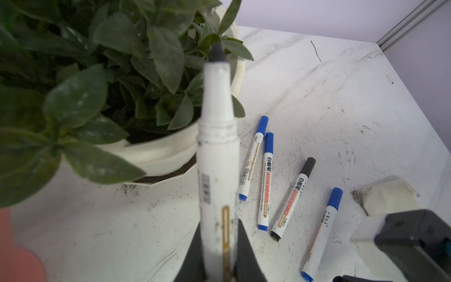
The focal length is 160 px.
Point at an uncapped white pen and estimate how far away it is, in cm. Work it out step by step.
Pixel: (217, 151)
Edge pixels: (197, 167), (239, 167)
Apparent size = 239 - 197 = 42 px
Actual size ≈ 1.3 cm
Depth = focal length · actual size / apparent size = 160 · 1.3 / 42 = 5.0 cm
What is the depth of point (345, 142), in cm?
31.1
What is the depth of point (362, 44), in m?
0.47
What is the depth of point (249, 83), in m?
0.31
